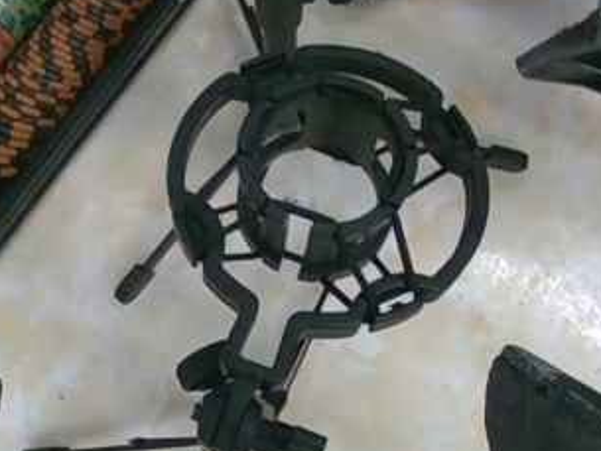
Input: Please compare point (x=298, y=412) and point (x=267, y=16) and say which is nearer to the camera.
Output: point (x=267, y=16)
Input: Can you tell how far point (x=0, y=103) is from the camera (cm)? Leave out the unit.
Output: 41.2
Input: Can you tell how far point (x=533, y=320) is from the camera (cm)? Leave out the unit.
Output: 42.6
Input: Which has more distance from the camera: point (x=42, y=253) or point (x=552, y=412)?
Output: point (x=42, y=253)
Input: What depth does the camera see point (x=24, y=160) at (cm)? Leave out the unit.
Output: 42.0
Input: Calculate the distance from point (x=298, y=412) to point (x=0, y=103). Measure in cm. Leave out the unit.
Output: 21.1
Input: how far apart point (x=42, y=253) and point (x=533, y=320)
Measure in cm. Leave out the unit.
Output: 25.0
